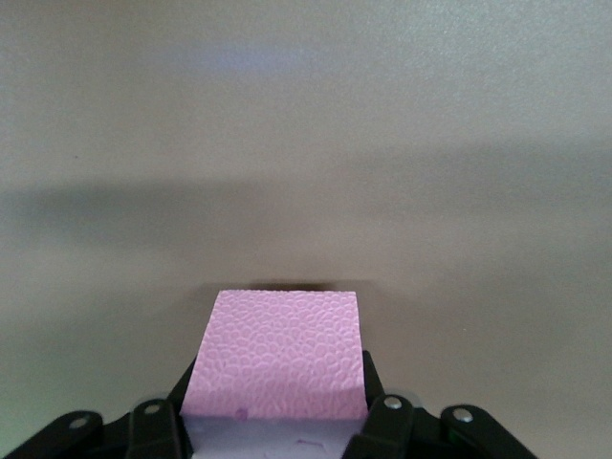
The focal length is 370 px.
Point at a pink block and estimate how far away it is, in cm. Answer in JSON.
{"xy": [279, 356], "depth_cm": 12.8}
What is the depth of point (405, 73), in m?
0.153
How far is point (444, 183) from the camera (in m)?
0.166
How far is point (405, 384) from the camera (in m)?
0.198
